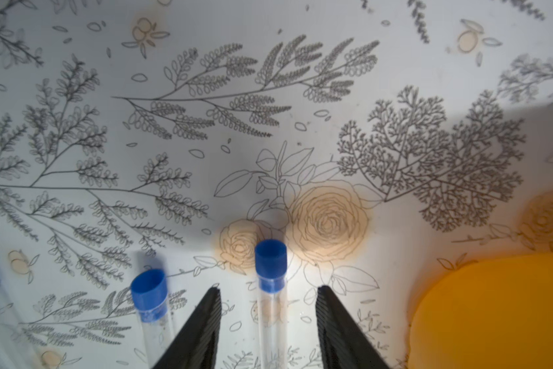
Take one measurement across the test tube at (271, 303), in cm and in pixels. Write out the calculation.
True size ~ 1.6 cm
Endpoints: (257, 305), (286, 303)
Apparent size = sqrt((286 - 257)**2 + (305 - 303)**2) = 29 px
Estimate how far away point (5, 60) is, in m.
0.092
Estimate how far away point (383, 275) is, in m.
0.115
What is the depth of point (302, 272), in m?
0.116
